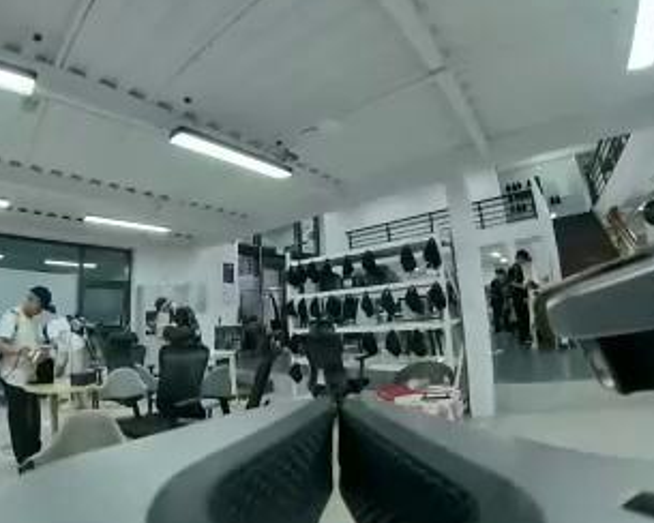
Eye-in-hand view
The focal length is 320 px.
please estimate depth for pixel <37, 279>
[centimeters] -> I'd say 418.8 centimeters.
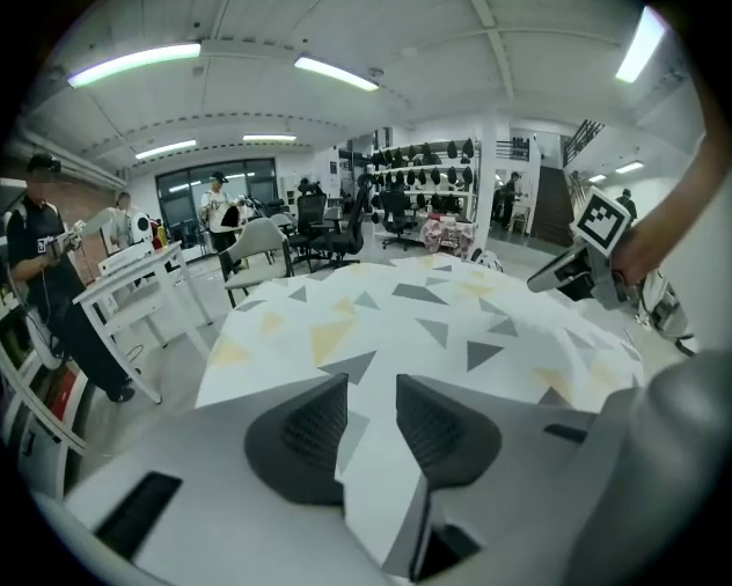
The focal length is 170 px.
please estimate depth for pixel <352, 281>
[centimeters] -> I'd say 42.2 centimeters.
